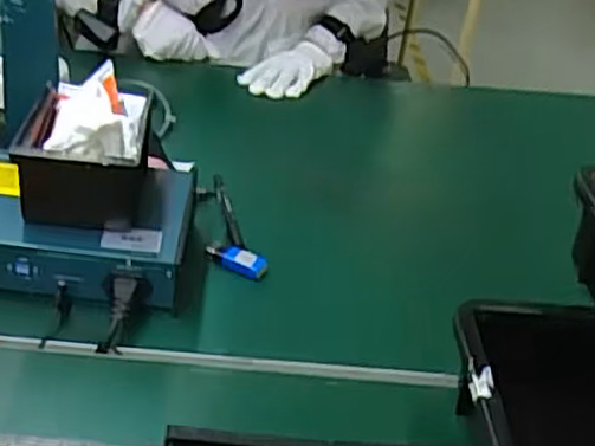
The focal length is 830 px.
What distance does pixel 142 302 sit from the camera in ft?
2.310

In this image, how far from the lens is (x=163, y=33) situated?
1129mm

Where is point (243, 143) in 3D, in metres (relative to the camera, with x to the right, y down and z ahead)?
(-0.066, -0.096, 1.001)

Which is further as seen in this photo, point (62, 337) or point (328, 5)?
point (328, 5)

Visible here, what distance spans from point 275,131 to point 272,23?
21.6 cm

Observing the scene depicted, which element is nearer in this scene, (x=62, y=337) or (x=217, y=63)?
(x=62, y=337)

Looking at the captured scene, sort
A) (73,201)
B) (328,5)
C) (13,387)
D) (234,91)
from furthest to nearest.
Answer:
1. (328,5)
2. (234,91)
3. (73,201)
4. (13,387)

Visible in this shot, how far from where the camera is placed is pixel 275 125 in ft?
3.436

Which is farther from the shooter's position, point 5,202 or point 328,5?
point 328,5

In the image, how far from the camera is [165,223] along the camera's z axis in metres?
0.714

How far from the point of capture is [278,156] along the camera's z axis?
1025mm

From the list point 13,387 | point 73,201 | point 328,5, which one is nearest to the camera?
point 13,387

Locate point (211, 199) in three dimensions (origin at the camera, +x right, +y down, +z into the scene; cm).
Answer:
(-9.2, -2.5, 87.2)

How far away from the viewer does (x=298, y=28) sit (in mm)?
1189

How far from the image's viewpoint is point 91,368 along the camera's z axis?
0.647 meters

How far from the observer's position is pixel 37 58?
80.4cm

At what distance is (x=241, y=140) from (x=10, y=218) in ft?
1.193

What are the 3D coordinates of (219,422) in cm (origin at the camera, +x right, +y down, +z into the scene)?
(-6.0, 15.4, 63.1)

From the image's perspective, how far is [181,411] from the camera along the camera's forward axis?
633 millimetres

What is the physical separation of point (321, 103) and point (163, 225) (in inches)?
18.32

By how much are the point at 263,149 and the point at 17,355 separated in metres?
0.459

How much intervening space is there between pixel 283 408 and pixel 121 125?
26.0 cm

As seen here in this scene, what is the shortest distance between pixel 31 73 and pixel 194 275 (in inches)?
10.61
